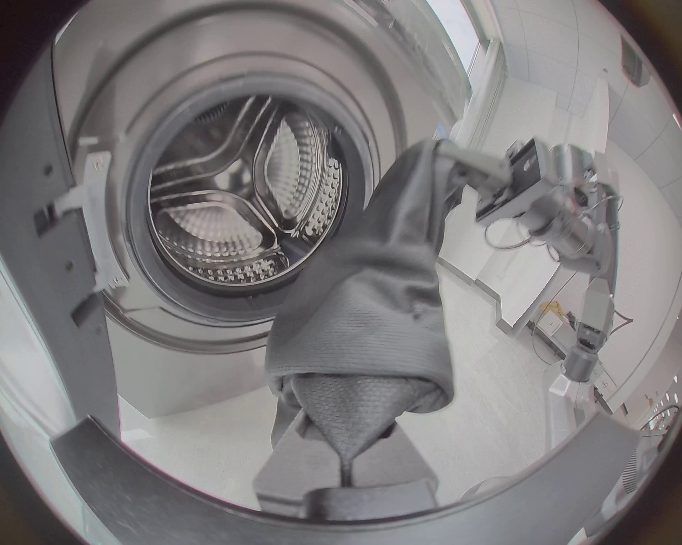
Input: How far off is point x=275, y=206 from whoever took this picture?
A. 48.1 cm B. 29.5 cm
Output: A
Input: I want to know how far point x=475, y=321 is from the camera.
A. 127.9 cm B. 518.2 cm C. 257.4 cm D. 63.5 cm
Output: A
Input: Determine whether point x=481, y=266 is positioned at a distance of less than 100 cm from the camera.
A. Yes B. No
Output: B
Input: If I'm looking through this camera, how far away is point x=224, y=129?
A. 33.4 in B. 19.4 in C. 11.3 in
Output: C
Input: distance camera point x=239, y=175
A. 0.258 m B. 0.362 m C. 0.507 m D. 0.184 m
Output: B
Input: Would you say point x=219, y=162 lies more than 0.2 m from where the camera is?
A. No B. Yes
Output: B
